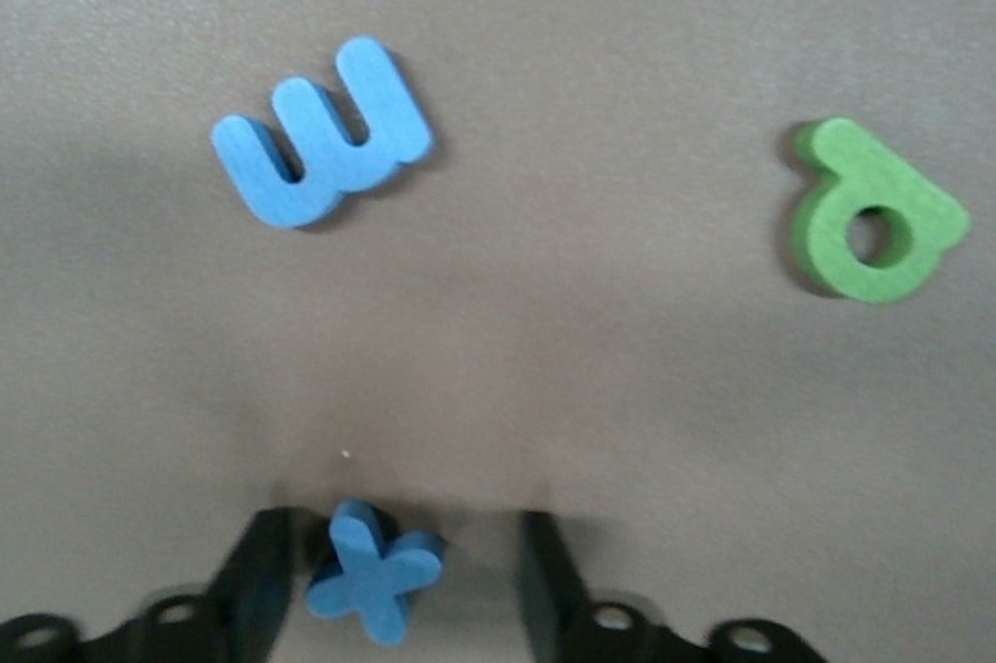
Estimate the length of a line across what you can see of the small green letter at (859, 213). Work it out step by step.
Real size ~ 2.4 cm
Edges: (811, 276), (901, 159)
Apparent size = sqrt((901 - 811)**2 + (276 - 159)**2) = 148 px
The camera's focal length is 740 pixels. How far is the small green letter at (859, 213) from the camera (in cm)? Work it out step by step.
Distance = focal length * real size / apparent size = 740 * 2.4 / 148 = 12.0 cm
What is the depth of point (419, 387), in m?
0.15
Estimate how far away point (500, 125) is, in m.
0.14
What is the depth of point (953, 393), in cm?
13.9
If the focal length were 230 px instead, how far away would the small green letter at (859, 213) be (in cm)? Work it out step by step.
Distance = focal length * real size / apparent size = 230 * 2.4 / 148 = 3.7 cm
